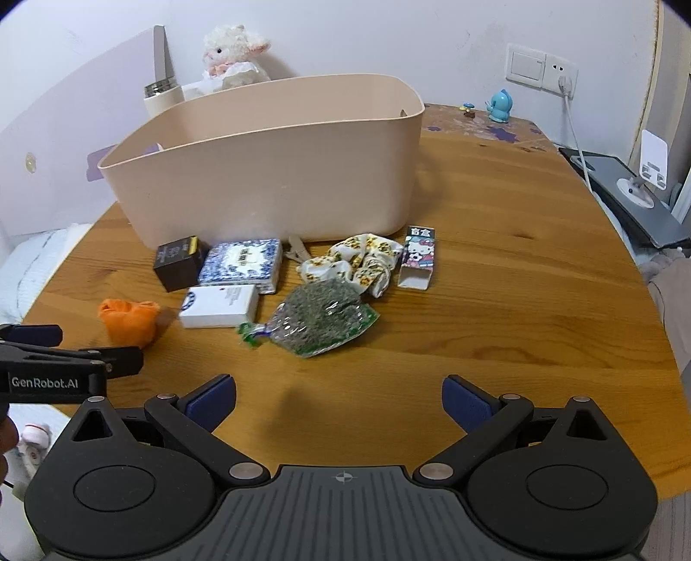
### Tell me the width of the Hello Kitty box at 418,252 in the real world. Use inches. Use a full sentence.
Width-wise, the Hello Kitty box at 418,252 comes in at 0.9 inches.

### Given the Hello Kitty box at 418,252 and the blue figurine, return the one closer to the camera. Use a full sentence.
Comparing the Hello Kitty box at 418,252 and the blue figurine, the smaller distance from the camera belongs to the Hello Kitty box.

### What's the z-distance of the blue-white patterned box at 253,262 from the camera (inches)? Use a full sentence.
From the lens, the blue-white patterned box at 253,262 is about 9.8 inches away.

